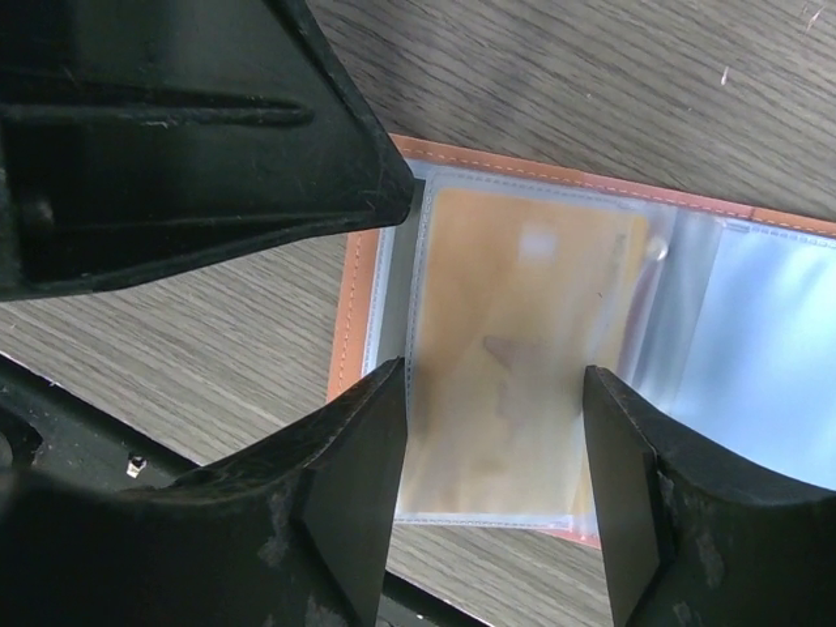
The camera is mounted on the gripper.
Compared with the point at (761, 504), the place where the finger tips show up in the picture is higher.
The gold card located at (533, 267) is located 3.2 cm from the end effector's fingertips.
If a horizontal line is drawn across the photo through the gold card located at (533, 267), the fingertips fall below it.
